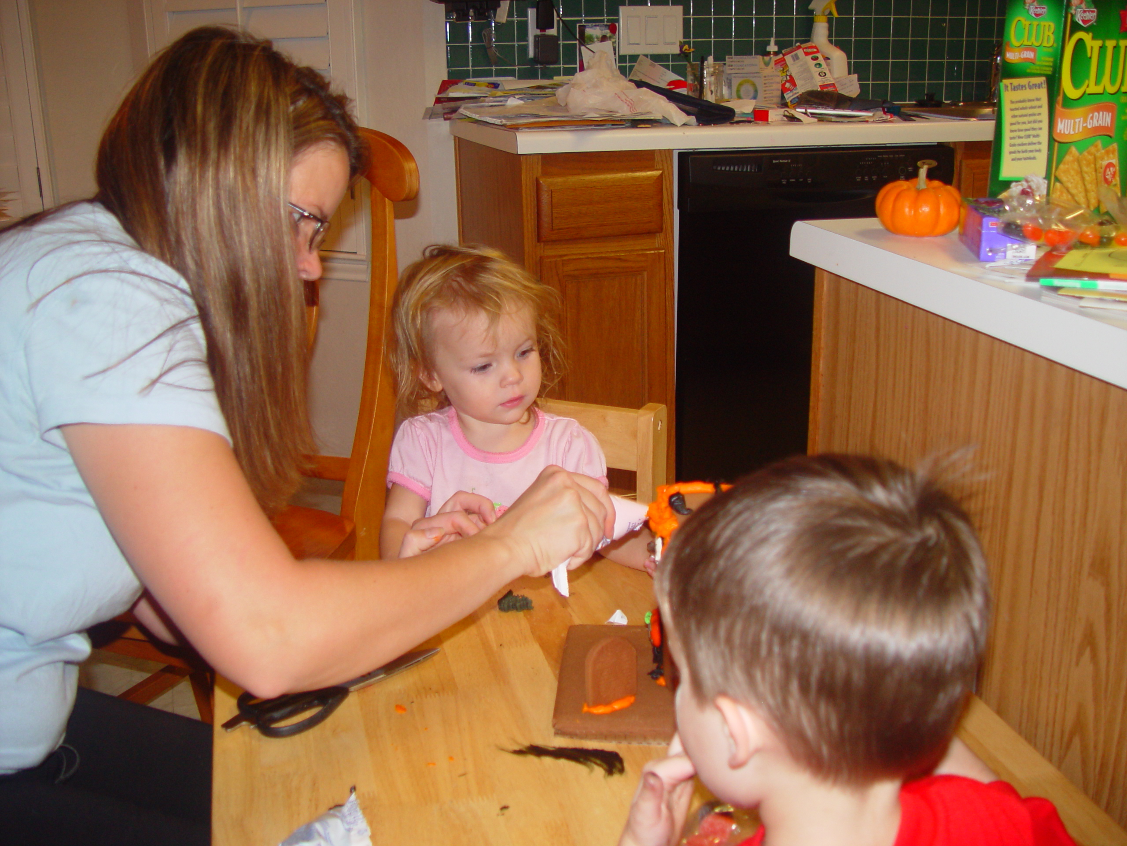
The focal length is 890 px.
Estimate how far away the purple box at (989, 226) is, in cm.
93.0
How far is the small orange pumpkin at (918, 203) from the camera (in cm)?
110.6
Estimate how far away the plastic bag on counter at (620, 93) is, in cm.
229.9
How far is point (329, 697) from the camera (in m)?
0.75
